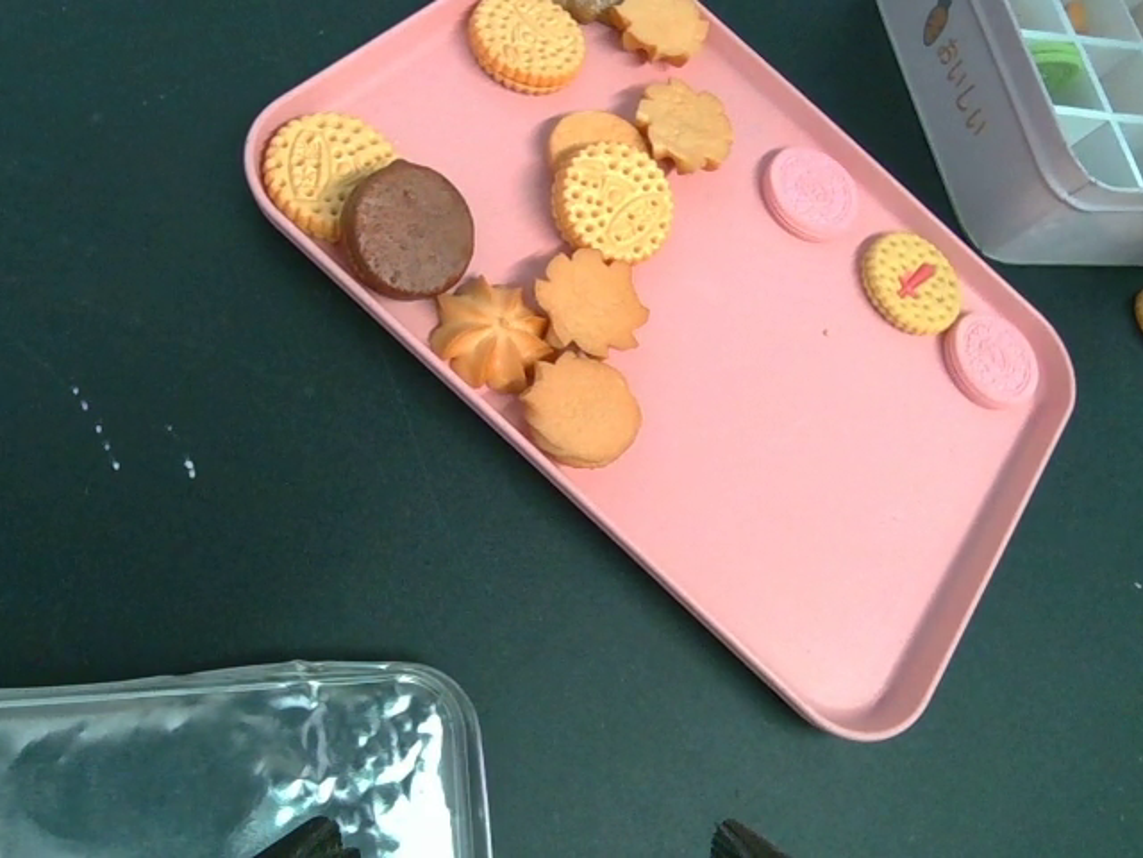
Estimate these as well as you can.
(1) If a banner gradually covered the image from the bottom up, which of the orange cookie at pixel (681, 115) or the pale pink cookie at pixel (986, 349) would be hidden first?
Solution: the pale pink cookie
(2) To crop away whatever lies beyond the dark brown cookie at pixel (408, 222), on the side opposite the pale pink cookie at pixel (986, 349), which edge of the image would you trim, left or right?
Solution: left
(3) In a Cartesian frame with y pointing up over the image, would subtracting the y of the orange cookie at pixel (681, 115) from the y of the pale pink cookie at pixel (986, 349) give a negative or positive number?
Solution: negative
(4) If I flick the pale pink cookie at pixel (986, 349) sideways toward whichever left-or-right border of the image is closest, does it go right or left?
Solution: right
